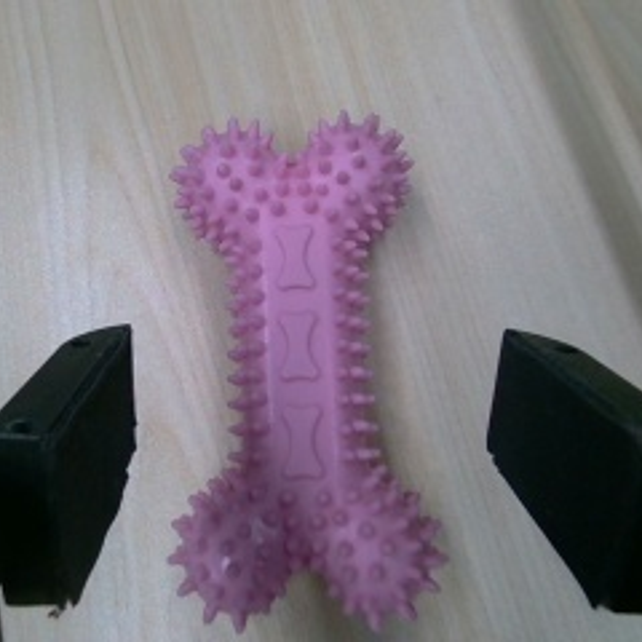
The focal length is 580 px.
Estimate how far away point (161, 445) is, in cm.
15.5
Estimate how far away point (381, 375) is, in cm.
15.4
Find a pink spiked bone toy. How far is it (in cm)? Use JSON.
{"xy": [308, 509], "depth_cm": 12.1}
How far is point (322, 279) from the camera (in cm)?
13.3
